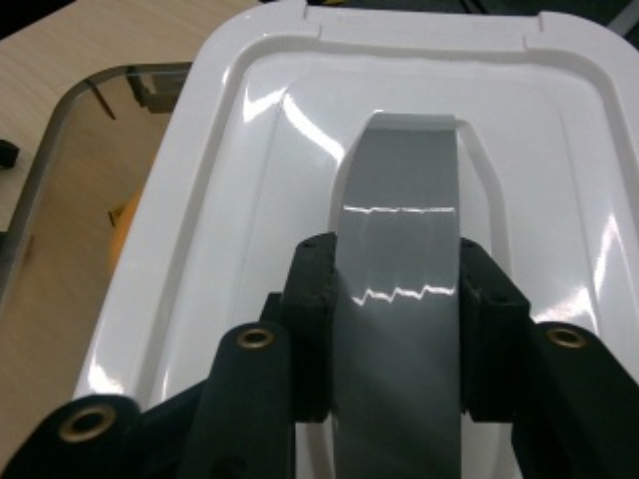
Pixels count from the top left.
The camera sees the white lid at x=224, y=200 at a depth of 14cm.
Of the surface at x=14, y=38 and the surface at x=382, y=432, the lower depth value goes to the surface at x=382, y=432.
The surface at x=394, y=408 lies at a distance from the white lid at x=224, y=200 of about 8cm.
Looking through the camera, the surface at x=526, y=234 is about 12cm away.
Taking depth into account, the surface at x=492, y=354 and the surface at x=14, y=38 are 59cm apart.
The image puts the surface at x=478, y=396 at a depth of 8cm.
